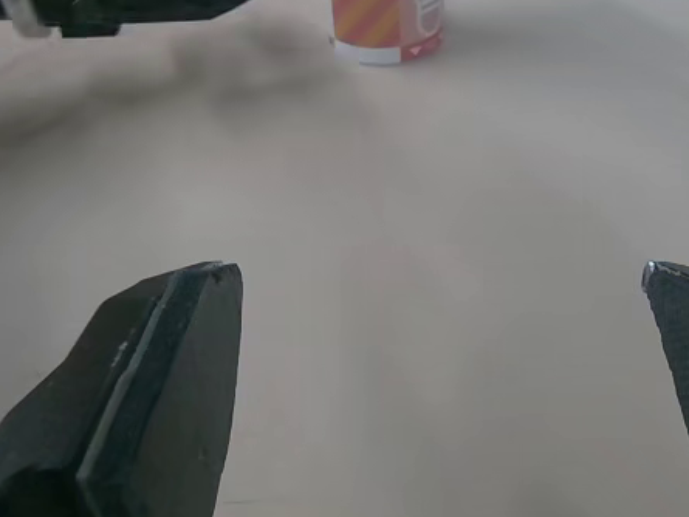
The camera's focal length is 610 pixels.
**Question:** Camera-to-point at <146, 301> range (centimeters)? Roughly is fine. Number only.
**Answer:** 8

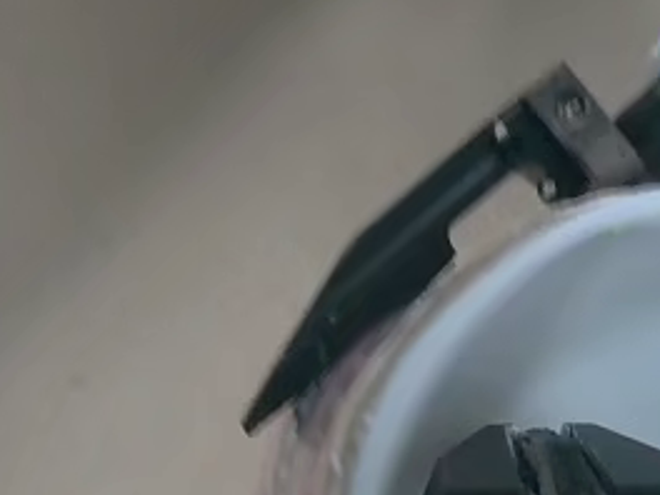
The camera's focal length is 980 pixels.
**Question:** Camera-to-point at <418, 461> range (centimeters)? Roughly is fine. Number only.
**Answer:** 10

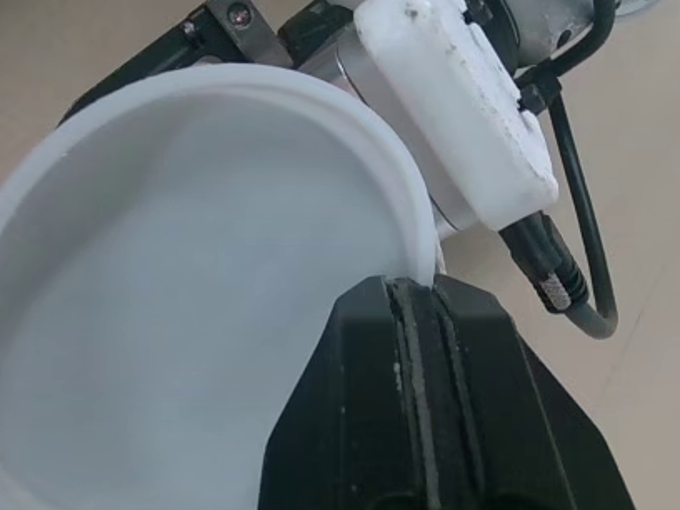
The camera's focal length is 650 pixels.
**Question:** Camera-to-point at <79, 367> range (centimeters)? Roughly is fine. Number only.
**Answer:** 10

